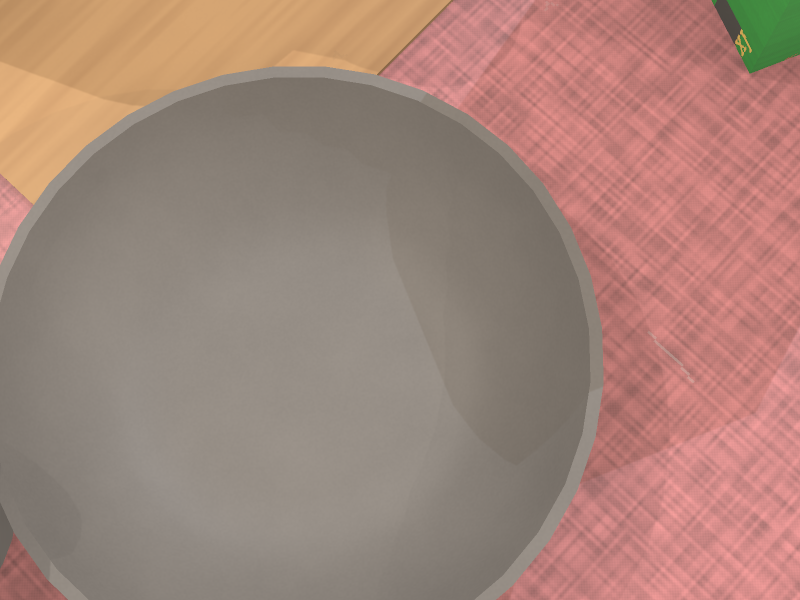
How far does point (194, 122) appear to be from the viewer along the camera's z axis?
0.299m

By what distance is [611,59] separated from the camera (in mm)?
330

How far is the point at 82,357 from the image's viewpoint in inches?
11.74

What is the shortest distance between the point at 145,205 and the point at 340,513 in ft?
0.304

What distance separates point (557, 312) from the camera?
28.5 cm

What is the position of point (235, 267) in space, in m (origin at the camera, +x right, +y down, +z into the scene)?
(-0.043, -0.009, 0.312)

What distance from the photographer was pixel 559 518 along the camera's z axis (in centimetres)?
26.3

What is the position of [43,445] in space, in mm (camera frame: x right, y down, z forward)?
(-85, 35, 284)

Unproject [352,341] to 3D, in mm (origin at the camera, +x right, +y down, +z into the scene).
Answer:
(-12, 11, 306)

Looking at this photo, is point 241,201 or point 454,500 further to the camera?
point 241,201

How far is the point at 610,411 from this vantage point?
0.998 ft

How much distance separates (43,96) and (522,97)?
0.437 feet

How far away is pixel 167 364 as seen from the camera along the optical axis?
30.6 centimetres

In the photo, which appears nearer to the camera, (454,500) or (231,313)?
(454,500)

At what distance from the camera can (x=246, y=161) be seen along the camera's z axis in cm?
30.8

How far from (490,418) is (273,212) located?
0.079 metres

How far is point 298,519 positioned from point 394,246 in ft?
0.243

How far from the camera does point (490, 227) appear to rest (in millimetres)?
298

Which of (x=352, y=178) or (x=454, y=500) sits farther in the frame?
(x=352, y=178)

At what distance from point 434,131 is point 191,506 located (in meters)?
0.111

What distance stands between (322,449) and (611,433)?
7.3cm
